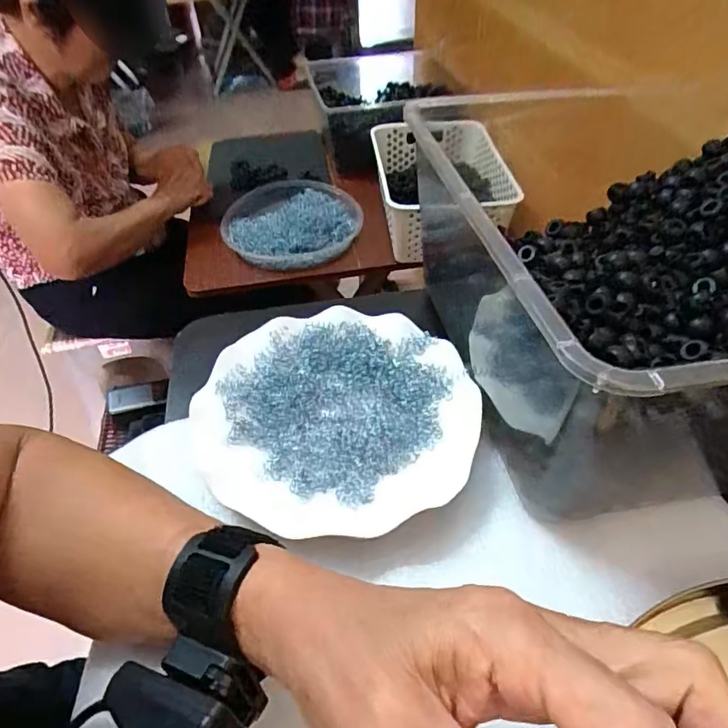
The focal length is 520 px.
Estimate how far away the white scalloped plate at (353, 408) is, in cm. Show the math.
Opposite edges: (189, 421), (481, 421)
True size: about 19.5 cm
Size in the image = 481 - 189 = 292 px
Distance from the camera = focal length * true size / size in the image = 520 * 19.5 / 292 = 34.7 cm
